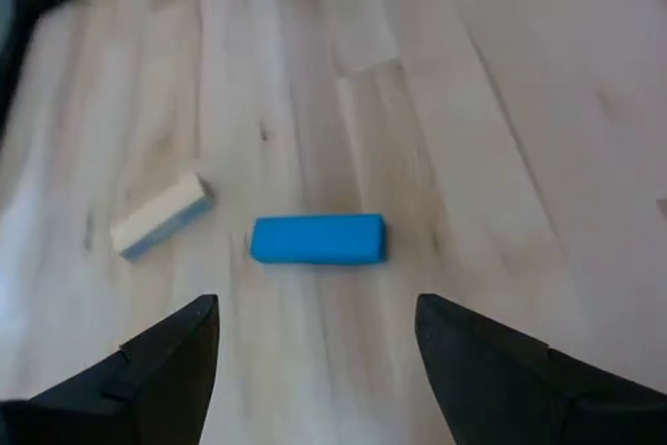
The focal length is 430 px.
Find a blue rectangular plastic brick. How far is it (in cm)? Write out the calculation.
Location: (297, 239)
Opposite edges: (252, 239), (384, 239)
Span in the image = 384 - 252 = 132 px
Physical span ≈ 7.6 cm
Distance = focal length * physical span / span in the image = 430 * 7.6 / 132 = 24.8 cm
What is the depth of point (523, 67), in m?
0.249
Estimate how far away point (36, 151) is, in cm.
41.7
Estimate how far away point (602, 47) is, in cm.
23.6
